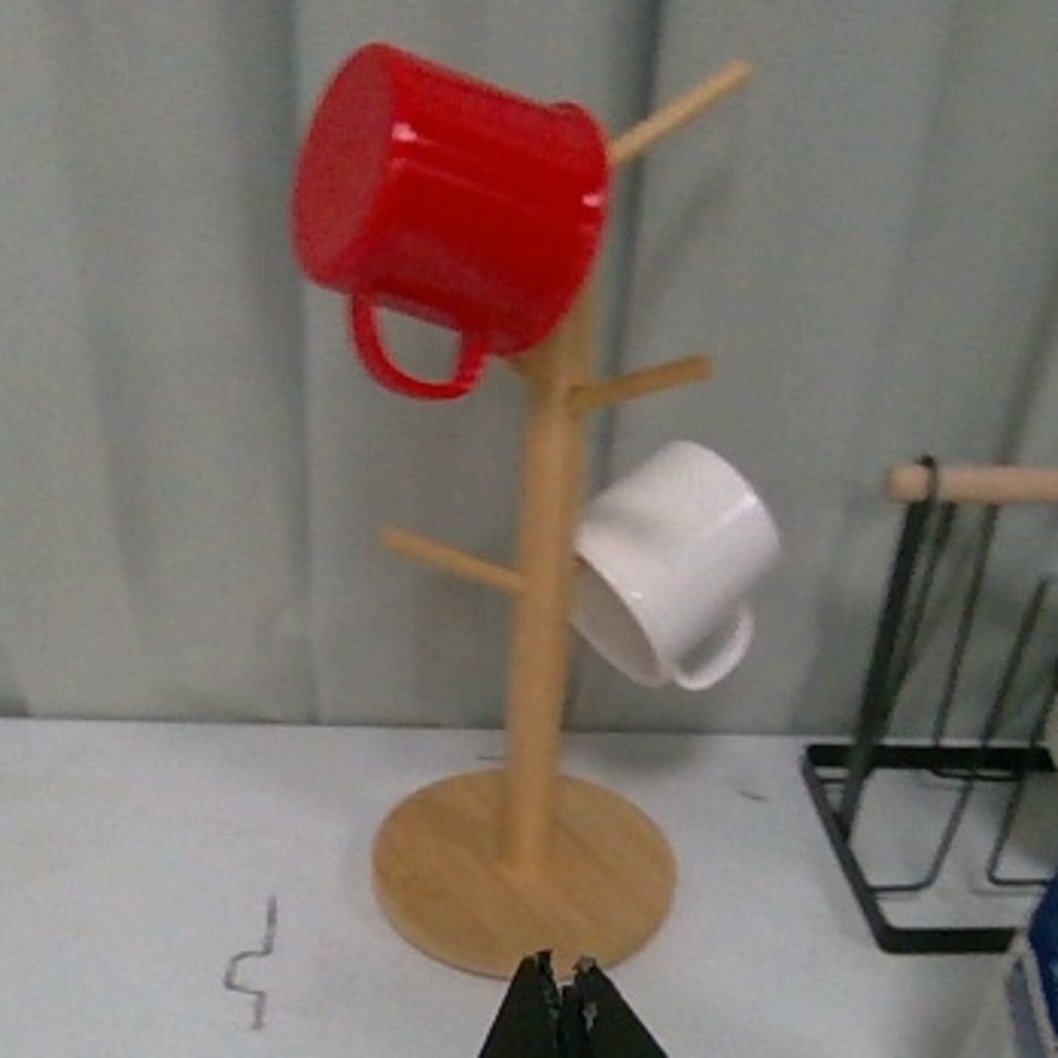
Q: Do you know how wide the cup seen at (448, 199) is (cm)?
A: 8.9 cm
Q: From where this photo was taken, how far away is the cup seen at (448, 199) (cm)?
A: 32.1 cm
